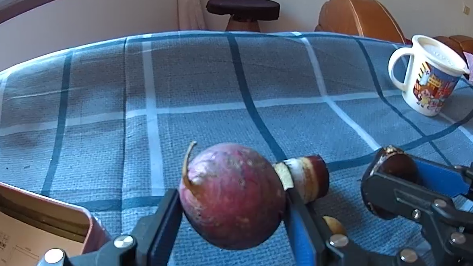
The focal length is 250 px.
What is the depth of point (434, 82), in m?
0.247
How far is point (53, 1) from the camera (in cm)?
83.6
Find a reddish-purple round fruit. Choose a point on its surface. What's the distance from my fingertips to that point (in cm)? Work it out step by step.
Where the fingertips would meet: pixel (230, 195), depth ≈ 13.1 cm
Reddish-purple round fruit: pixel (233, 196), depth ≈ 9.3 cm
Ahead = object depth - fingertip depth = 9.3 - 13.1 = -3.8 cm
Right of the fingertips ≈ 0.1 cm
Down from the fingertips ≈ -0.9 cm
Straight-line distance = sqrt(ahead^2 + right^2 + down^2) = sqrt((-3.8)^2 + 0.1^2 + (-0.9)^2) = 3.9 cm
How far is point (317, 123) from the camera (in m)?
0.256
